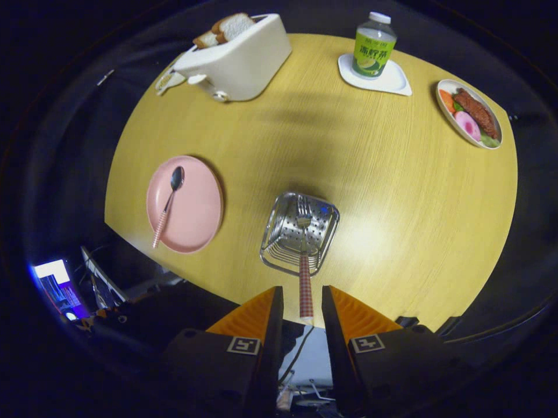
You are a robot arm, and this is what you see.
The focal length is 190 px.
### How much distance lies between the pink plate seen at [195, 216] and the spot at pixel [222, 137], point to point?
~0.182 m.

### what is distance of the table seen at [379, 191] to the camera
~0.265 m.

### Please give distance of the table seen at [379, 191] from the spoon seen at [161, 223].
~0.434 m.

